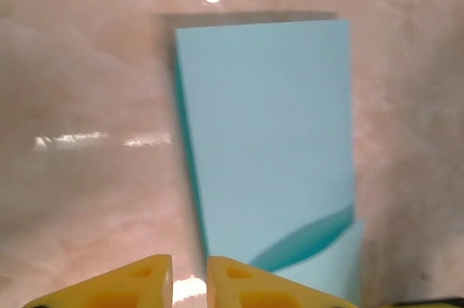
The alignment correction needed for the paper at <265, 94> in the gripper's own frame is 3.2cm to the right and 2.6cm up.
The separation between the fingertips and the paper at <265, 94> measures 8.6cm.
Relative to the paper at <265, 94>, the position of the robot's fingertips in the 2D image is lower.
